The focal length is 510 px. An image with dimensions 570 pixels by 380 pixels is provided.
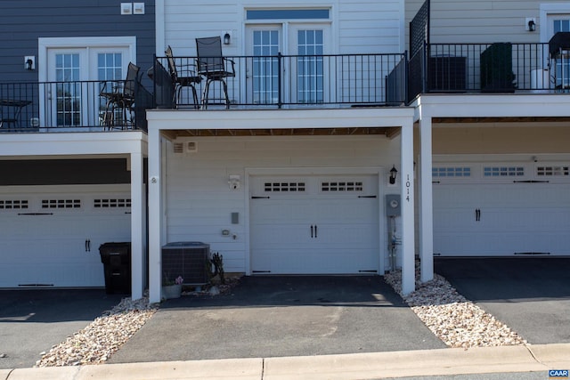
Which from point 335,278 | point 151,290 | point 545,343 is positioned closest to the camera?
point 545,343

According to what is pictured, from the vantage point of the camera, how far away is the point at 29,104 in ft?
33.7

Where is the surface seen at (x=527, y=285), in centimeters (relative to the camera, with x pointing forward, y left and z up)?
(834, -393, -154)

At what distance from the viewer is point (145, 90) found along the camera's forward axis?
9.55 m

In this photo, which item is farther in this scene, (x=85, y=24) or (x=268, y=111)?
(x=85, y=24)

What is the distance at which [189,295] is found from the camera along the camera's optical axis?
8641 millimetres

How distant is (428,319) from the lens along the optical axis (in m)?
6.79

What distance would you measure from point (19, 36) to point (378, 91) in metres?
7.42

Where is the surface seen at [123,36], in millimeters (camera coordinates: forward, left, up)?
(10477, 3289, 3117)

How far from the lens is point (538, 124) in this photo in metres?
10.2

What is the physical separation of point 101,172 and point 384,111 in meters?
5.81

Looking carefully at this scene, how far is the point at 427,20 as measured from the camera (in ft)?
27.6

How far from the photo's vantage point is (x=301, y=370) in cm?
532

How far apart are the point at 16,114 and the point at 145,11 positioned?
3322mm

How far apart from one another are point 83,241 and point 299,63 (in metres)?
5.73

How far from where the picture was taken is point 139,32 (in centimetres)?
1049

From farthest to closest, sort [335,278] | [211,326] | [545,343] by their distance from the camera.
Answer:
[335,278]
[211,326]
[545,343]

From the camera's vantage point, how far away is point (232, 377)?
17.1ft

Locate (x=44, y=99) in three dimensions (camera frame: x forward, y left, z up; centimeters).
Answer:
(1027, 479, 181)

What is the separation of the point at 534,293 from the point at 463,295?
113 centimetres

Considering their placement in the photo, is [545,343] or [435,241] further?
[435,241]

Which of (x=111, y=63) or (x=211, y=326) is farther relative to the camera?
(x=111, y=63)

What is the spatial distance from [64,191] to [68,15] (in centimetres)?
360
